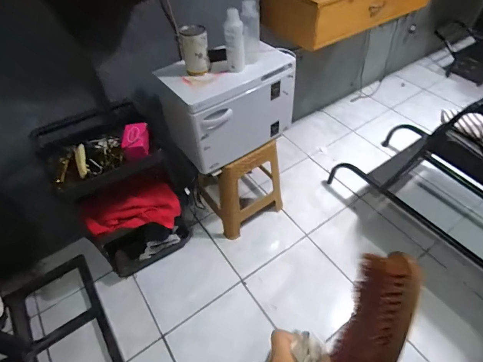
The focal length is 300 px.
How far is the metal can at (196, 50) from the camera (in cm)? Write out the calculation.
Edge pixels: (191, 25), (196, 76)
Actual size ≈ 17.4 cm
Size in the image = √((196 - 191)² + (76 - 25)²) = 51 px
Depth = focal length × actual size / size in the image = 300 × 17.4 / 51 = 102.4 cm
